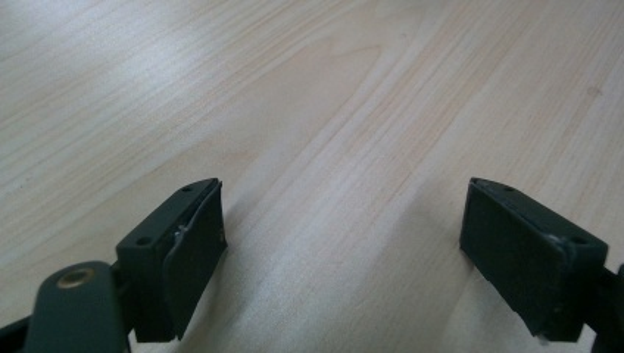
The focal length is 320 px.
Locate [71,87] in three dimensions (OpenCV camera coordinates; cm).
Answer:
(-10.5, -3.9, 13.8)

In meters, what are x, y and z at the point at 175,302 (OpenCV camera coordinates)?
(-0.026, 0.024, 0.061)

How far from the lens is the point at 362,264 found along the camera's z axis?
10.3 cm

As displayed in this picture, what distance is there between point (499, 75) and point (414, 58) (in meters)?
0.04

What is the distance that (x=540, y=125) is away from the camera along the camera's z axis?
0.13 metres

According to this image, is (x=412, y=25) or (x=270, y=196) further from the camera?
(x=412, y=25)

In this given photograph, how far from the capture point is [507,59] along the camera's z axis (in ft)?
0.48

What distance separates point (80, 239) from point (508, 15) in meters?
0.21

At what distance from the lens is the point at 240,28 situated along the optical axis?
0.514 ft

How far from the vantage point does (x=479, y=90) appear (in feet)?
0.45

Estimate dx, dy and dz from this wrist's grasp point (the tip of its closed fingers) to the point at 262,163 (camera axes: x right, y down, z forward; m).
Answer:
(-0.028, -0.012, 0.007)

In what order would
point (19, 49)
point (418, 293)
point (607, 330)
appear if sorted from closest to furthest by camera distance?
point (607, 330)
point (418, 293)
point (19, 49)

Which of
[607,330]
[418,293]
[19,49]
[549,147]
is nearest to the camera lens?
[607,330]

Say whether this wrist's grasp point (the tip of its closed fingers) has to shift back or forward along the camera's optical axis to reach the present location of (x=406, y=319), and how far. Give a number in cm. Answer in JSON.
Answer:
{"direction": "back", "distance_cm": 1.8}

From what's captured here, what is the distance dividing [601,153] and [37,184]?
0.21 meters

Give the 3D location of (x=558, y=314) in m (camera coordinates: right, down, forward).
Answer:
(0.049, 0.027, 0.063)

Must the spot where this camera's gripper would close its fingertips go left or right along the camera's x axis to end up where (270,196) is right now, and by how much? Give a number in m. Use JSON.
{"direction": "left", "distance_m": 0.025}

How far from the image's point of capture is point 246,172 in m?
0.12

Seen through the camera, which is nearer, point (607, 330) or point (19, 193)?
point (607, 330)

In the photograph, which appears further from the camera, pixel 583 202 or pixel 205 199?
pixel 583 202

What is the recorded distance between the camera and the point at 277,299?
0.10 metres

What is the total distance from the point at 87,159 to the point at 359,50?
124mm

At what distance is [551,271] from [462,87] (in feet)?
0.32

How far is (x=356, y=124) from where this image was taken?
129 millimetres

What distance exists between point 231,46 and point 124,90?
52mm

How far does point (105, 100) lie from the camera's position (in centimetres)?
13.5

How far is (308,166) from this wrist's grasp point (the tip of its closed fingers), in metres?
0.02
